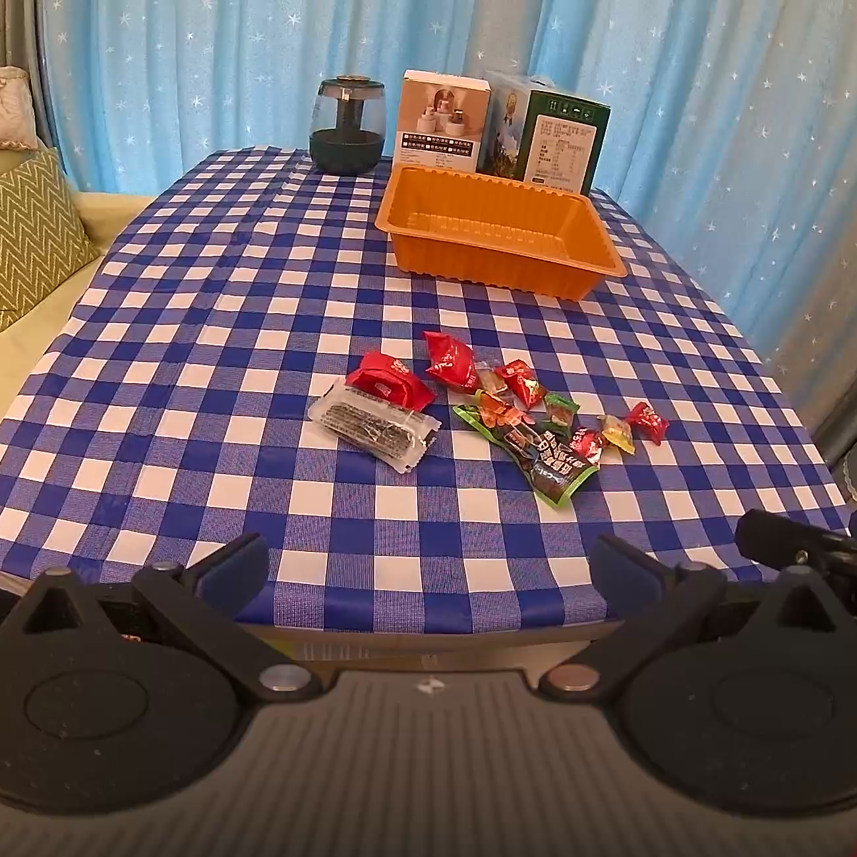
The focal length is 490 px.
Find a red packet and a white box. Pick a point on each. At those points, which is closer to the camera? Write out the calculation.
Red packet: pixel (389, 386), depth ≈ 37.6 cm
White box: pixel (443, 118), depth ≈ 65.0 cm
Compare the depths: 37.6 < 65.0
Closer: red packet
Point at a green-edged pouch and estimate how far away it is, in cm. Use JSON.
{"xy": [535, 454], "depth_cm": 34.5}
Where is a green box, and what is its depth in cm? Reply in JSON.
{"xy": [562, 142], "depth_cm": 60.6}
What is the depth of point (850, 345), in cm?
94.0
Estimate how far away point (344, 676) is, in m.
0.060
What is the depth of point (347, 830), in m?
0.035
